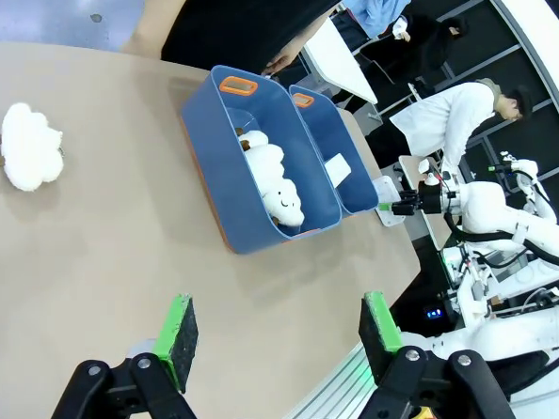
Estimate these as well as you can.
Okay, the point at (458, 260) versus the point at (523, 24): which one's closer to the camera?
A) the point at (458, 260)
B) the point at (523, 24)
A

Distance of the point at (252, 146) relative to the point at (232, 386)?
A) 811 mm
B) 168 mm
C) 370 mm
C

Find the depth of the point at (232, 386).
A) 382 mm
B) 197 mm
A

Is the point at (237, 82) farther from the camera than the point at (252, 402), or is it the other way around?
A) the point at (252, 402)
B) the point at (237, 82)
B

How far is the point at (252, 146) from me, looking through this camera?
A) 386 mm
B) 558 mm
B

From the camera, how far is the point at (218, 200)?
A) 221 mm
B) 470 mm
B

